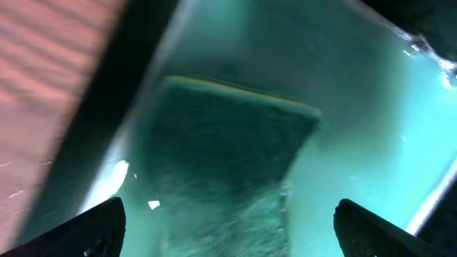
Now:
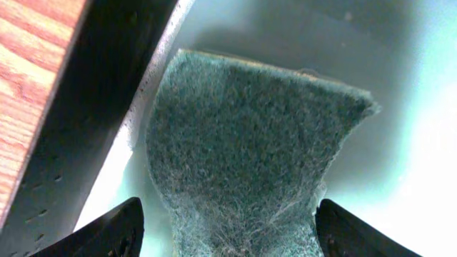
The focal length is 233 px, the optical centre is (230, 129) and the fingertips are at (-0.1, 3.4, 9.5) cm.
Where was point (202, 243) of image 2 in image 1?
[187, 236]
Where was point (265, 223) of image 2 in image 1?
[238, 217]
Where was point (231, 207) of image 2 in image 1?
[211, 204]
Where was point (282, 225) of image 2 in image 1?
[252, 219]
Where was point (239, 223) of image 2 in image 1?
[217, 218]
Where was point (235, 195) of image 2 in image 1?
[214, 195]
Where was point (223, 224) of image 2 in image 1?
[205, 218]
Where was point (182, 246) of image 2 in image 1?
[170, 239]
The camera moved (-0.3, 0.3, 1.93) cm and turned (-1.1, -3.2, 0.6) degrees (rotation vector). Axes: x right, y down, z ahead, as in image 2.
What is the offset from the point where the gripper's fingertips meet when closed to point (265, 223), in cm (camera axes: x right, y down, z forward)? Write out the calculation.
Match in image 1: (238, 217)
Lens distortion: small
Without the rotation = (238, 217) rotated by (1.1, 3.2, -0.6) degrees = (252, 212)
Shift in x = 252 - 265 = -13 px
Pixels from centre = 252 - 230 = 22 px
Depth = (focal length * move right - pixels from centre * move ahead) / shift = (233 * (-0.3) - 22 * 1.93) / (-13) = (-69.9 - 42.46) / (-13) = -112.36 / (-13) = 8.6 cm
Right of the camera = (x - centre x) * depth / focal length = (265 - 230) * 8.6 / 233 = 1.3 cm
Down from the camera = (y - centre y) * depth / focal length = (223 - 129) * 8.6 / 233 = 3.5 cm
From the fingertips = (right, down, depth) - fingertips = (1.3, 3.5, 8.6) - (-0.1, 3.4, 9.5) = (1.4, 0.1, -0.9) cm
If I closed now, would that point be between the fingertips? yes
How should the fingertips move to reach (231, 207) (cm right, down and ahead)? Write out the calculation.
Match in image 1: (211, 204)
Lens distortion: small
Without the rotation = (211, 204) rotated by (1.1, 3.2, -0.6) degrees = (225, 199)
Shift in y = 199 - 207 = -8 px, too small to triangulate
Depth: about 7.7 cm
Right of the camera = (x - centre x) * depth / focal length = (231 - 230) * 7.7 / 233 = 0.0 cm
Down from the camera = (y - centre y) * depth / focal length = (207 - 129) * 7.7 / 233 = 2.6 cm
From the fingertips = (right, down, depth) - fingertips = (0.0, 2.6, 7.7) - (-0.1, 3.4, 9.5) = (0.1, -0.8, -1.8) cm
If I closed now, would that point be between the fingertips? maybe
